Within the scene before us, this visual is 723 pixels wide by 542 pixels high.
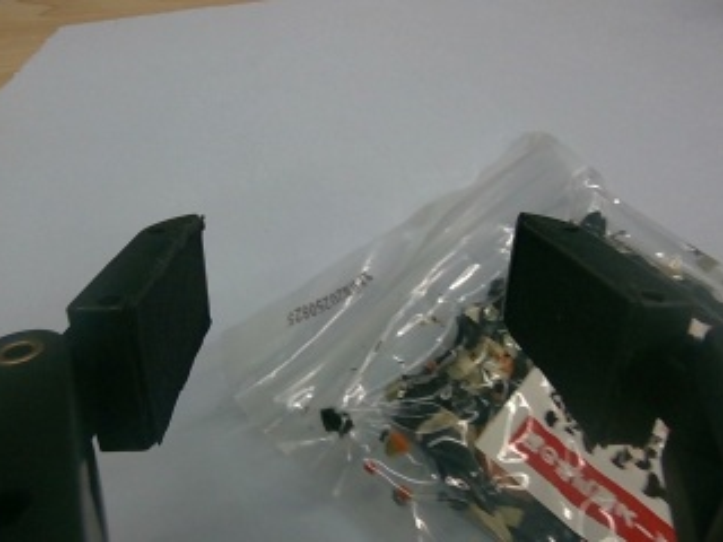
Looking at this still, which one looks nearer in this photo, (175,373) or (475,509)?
(175,373)

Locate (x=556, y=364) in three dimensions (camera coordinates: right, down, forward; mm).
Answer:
(36, 17, 93)

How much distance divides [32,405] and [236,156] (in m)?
0.17

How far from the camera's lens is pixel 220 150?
21.7 cm

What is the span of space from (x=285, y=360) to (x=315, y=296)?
1.13 inches

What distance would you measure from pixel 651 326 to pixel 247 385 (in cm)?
11.3

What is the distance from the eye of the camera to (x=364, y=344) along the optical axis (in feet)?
0.53

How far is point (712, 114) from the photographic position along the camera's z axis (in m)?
0.31

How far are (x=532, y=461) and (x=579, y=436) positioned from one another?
0.02 meters

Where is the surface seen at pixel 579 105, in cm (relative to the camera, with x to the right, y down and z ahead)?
(12.4, -9.5, 28.9)

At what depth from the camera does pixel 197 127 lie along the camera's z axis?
223 millimetres

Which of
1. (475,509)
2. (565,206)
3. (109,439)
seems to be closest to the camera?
(109,439)

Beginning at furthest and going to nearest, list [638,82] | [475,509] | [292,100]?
[638,82], [292,100], [475,509]

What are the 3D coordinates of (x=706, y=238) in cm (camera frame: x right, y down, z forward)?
(15.8, -1.5, 23.6)

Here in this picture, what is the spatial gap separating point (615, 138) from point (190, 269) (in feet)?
0.85

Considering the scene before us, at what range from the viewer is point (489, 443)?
0.14m

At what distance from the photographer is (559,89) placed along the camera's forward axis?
11.64 inches

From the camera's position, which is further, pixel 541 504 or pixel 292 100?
pixel 292 100

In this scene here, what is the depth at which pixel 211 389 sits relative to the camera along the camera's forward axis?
5.89 inches

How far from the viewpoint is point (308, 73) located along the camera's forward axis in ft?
0.87

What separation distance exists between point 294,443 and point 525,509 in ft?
0.21

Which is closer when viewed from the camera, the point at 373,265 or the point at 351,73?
the point at 373,265

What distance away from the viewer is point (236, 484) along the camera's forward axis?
136 millimetres
